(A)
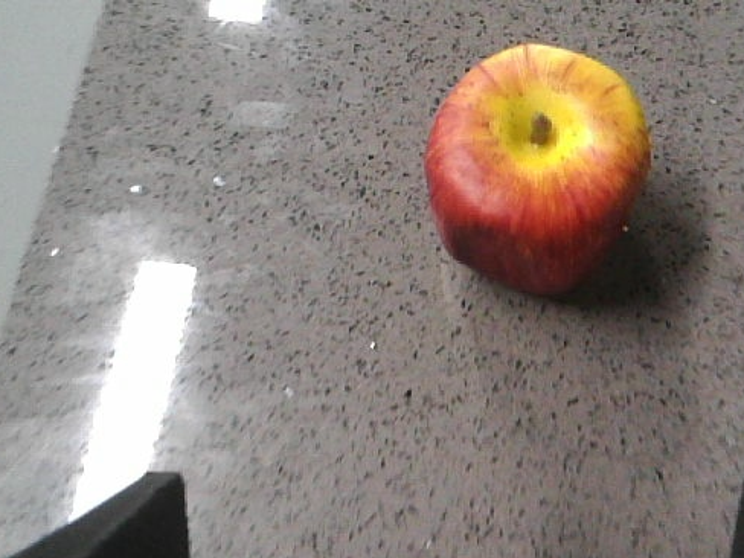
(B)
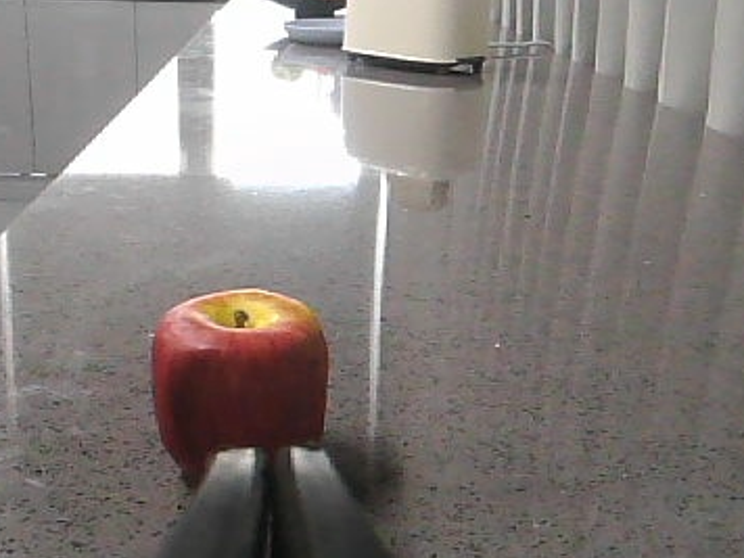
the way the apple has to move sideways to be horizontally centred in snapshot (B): right.
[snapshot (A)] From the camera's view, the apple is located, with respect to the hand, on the right.
